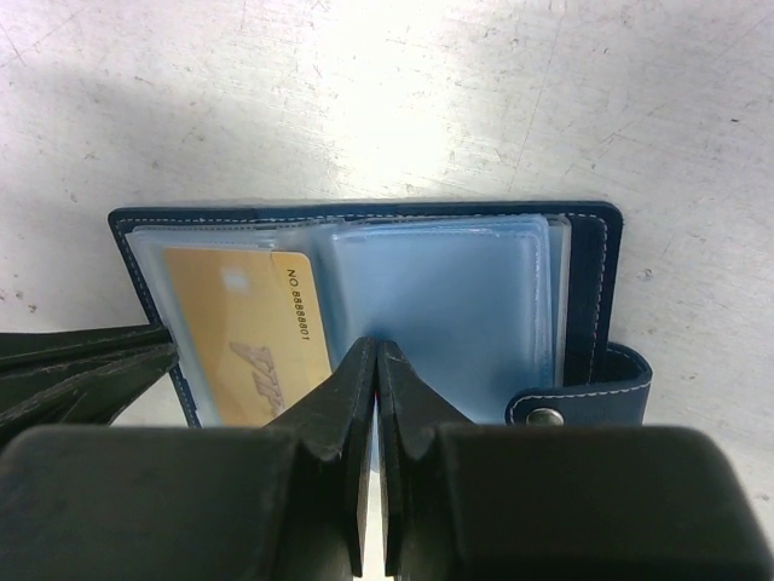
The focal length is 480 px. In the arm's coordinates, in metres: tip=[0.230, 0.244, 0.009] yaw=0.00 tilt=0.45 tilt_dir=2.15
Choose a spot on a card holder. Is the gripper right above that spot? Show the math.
Card holder: at (606, 387)
Spot straight below the gripper: (382, 334)
Error right in the image ~ 0.066 m
Error up in the image ~ 0.004 m
Image right, in the arm's axes = (cos(yaw), sin(yaw)) = (cos(0.00), sin(0.00)) = (1.000, 0.000)
Image up, in the arm's axes = (-sin(yaw), cos(yaw)) = (0.000, 1.000)
Move = error right * image right + error up * image up = 0.066 * (1.000, 0.000) + 0.004 * (0.000, 1.000) = (0.066, 0.004) m
Goal = tip + move = (0.230, 0.244) + (0.066, 0.004) = (0.296, 0.248) m
Distance to move = sqrt(0.066**2 + 0.004**2) = 0.066 m
Lined up (within 0.02 m)? 0.066 >= 0.02, so no
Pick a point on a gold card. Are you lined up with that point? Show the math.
Gold card: at (248, 301)
Spot straight below the gripper: (382, 334)
Error right in the image ~ -0.040 m
Error up in the image ~ 0.013 m
Image right, in the arm's axes = (cos(yaw), sin(yaw)) = (cos(0.00), sin(0.00)) = (1.000, 0.000)
Image up, in the arm's axes = (-sin(yaw), cos(yaw)) = (0.000, 1.000)
Move = error right * image right + error up * image up = -0.040 * (1.000, 0.000) + 0.013 * (0.000, 1.000) = (-0.040, 0.013) m
Goal = tip + move = (0.230, 0.244) + (-0.040, 0.013) = (0.190, 0.257) m
Distance to move = sqrt((-0.040)**2 + 0.013**2) = 0.042 m
Lined up (within 0.02 m)? 0.042 >= 0.02, so no
